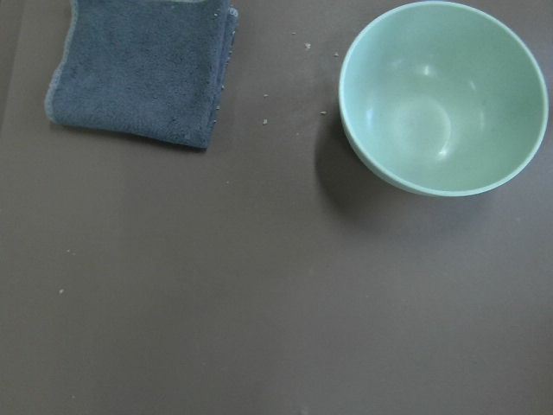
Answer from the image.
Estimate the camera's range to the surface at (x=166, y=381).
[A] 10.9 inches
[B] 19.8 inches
A
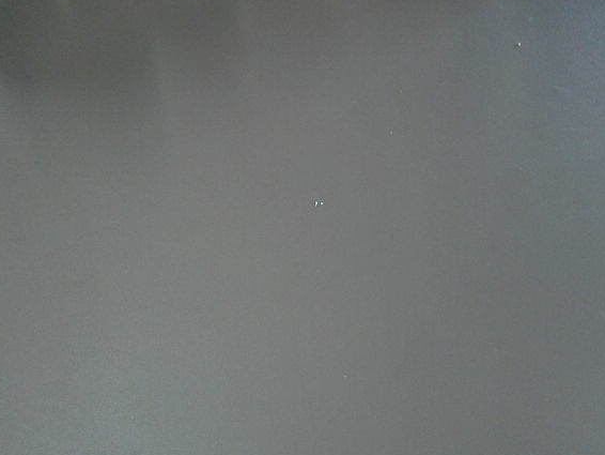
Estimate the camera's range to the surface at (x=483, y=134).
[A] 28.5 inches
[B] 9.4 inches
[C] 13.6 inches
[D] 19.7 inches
C
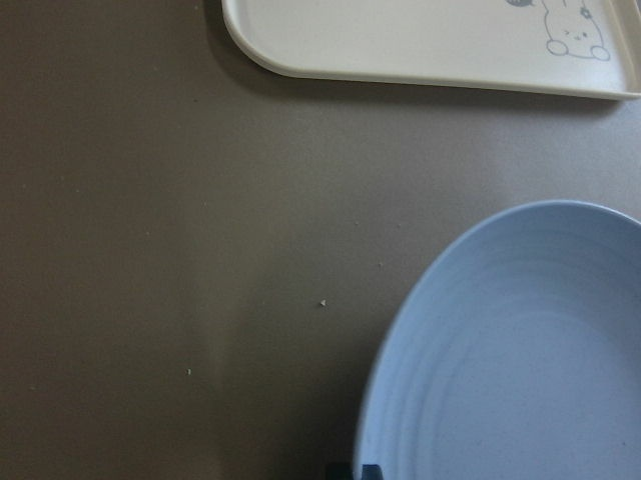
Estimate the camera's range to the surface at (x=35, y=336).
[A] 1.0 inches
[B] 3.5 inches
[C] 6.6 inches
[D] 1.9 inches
C
